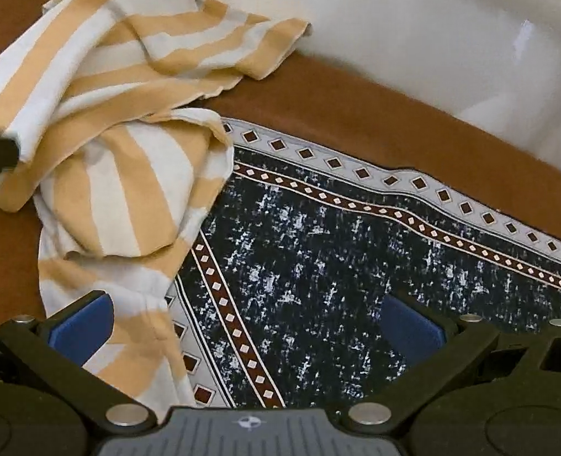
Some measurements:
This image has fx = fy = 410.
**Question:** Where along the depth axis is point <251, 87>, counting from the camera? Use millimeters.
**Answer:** That's 344 mm.

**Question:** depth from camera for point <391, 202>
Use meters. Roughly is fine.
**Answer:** 0.29 m, roughly.

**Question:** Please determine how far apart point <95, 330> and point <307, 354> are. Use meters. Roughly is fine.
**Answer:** My estimate is 0.15 m.

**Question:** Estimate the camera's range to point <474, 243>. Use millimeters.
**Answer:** It's about 281 mm away.

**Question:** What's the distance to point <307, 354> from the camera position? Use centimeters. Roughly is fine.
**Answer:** It's 23 cm away.

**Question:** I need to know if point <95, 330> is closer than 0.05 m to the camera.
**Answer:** No.

